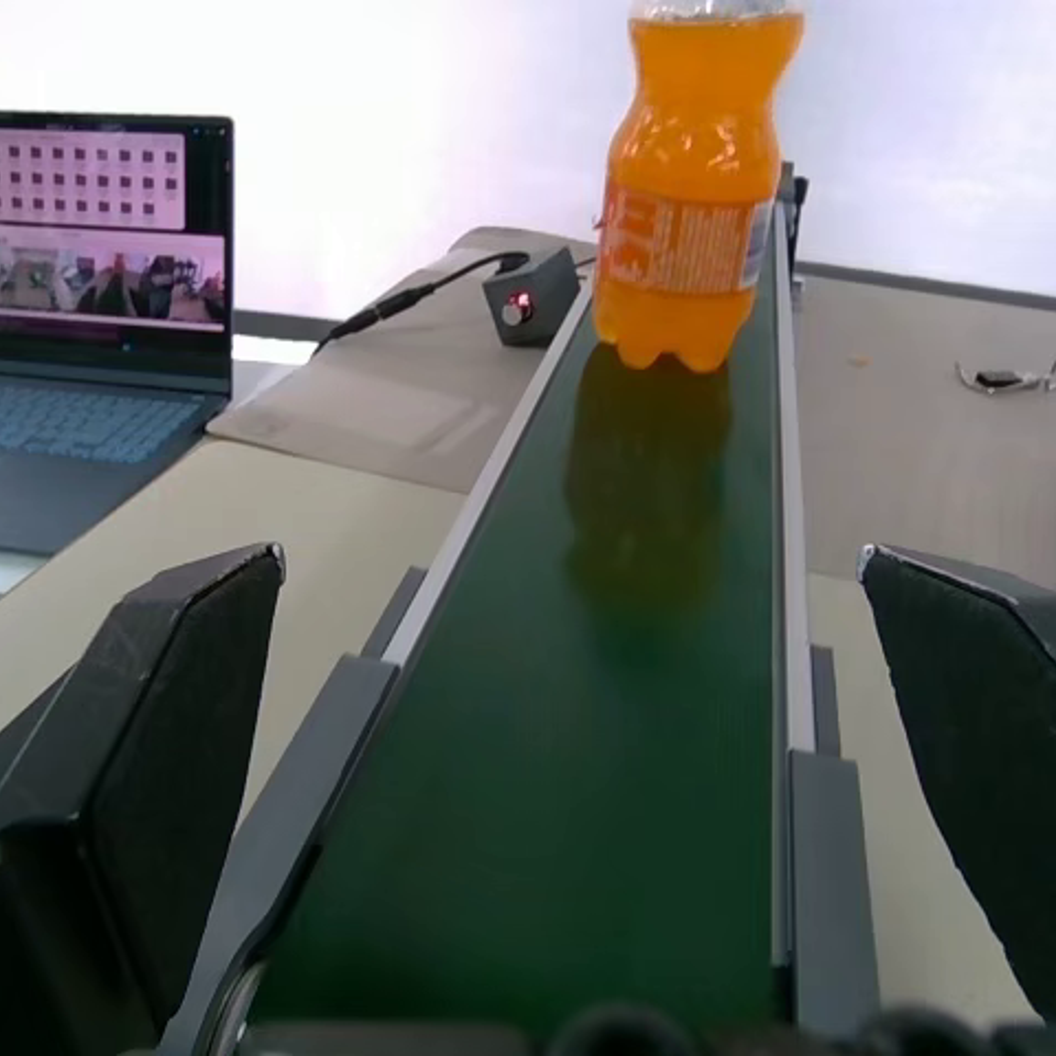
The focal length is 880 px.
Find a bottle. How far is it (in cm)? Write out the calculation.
Position in the image: (696, 163)
Endpoints: (610, 167), (775, 192)
Size in the image = √((775 − 610)² + (192 − 167)²) = 167 px
Real size ≈ 5.7 cm
Depth = focal length × real size ÷ size in the image = 880 × 5.7 ÷ 167 = 30.0 cm
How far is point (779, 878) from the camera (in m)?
0.151
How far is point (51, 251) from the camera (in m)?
0.721
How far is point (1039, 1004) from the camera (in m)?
0.070
